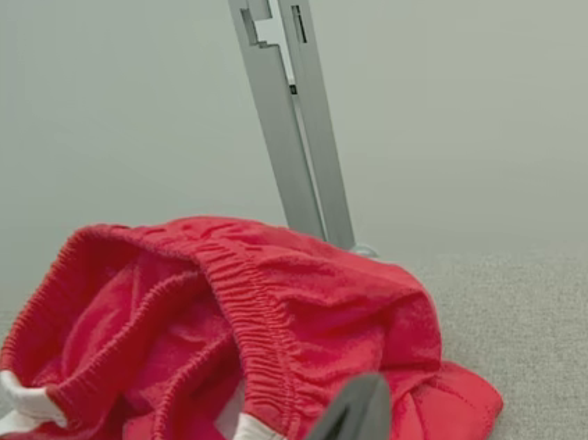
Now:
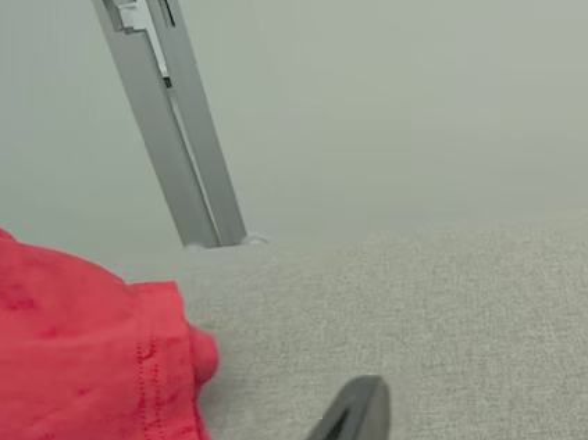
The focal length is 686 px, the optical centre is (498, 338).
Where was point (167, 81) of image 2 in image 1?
[293, 88]
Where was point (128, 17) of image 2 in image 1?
[263, 31]
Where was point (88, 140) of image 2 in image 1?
[214, 146]
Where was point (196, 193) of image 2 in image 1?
[310, 202]
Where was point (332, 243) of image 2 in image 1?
[454, 262]
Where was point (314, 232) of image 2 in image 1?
[419, 245]
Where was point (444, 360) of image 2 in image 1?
[576, 391]
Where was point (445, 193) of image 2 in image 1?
[550, 214]
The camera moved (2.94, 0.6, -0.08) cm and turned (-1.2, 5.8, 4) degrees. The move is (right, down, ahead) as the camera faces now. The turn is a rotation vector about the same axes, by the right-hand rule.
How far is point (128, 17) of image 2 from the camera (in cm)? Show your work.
Match in image 1: (263, 31)
Lens distortion: too large to triangulate
Estimated depth ≈ 65.5 cm
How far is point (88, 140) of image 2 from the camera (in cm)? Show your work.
Match in image 1: (214, 146)
Lens distortion: too large to triangulate
Estimated depth ≈ 71.2 cm
